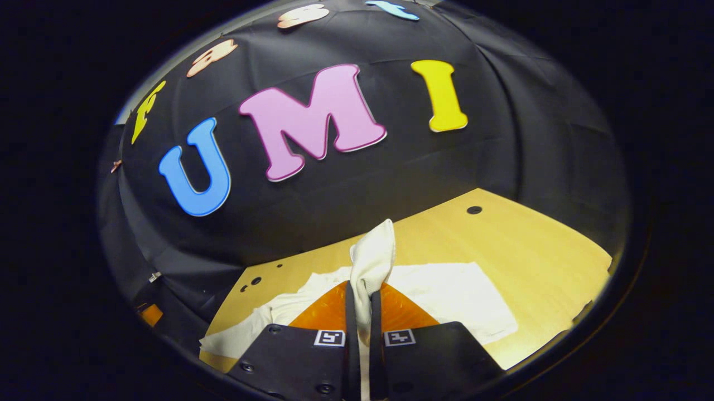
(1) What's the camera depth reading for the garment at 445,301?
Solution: The garment at 445,301 sits about 25.7 cm away.
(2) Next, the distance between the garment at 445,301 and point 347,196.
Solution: The distance is about 44.6 cm.
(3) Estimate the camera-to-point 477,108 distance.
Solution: Estimated at 47.8 cm.
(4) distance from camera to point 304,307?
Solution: Looks like 37.6 cm.
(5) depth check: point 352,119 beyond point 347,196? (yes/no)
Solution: no
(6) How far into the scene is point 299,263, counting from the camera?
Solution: Estimated at 62.0 cm.
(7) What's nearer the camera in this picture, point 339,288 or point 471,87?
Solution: Closer: point 339,288
